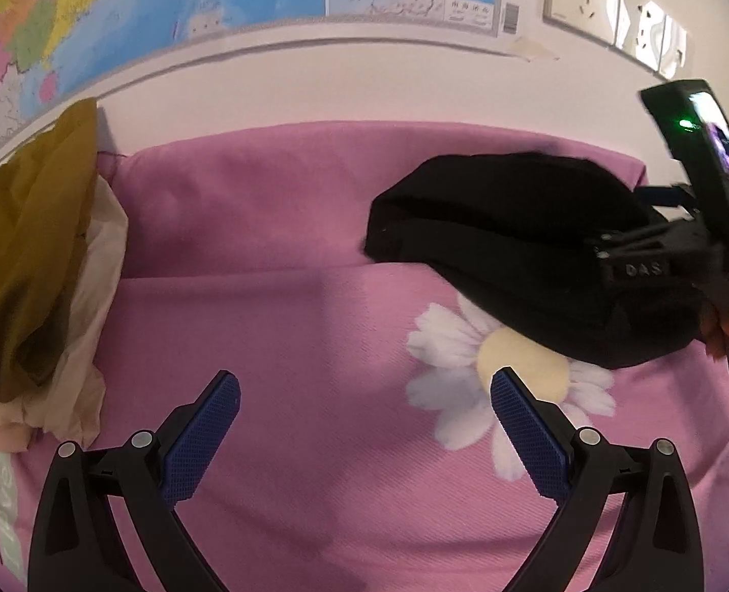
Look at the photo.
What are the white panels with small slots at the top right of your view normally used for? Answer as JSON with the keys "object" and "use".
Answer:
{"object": "wall sockets", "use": "plugging in electrical devices to power them"}
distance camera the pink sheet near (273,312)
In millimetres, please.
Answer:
171 mm
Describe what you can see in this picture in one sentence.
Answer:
Your two gripper fingers are over a pink flowered cloth with a black cloth on it, next to brown and cream fabric on the left, while another dark device marked 'DAS' is at the right and colourful printed sheets and wall sockets are at the top.
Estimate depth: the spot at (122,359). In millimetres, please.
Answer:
151 mm
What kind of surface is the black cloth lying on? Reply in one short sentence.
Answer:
It is lying on a pink fabric cover with a large white flower printed on it.
